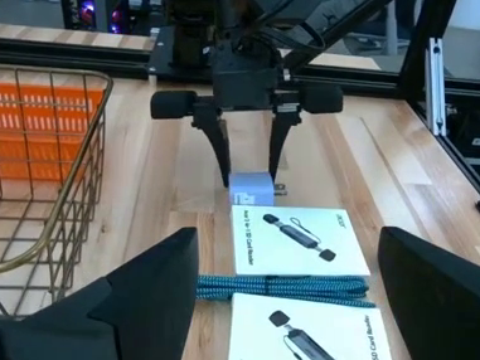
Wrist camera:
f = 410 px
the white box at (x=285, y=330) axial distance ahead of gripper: 14.3 cm.
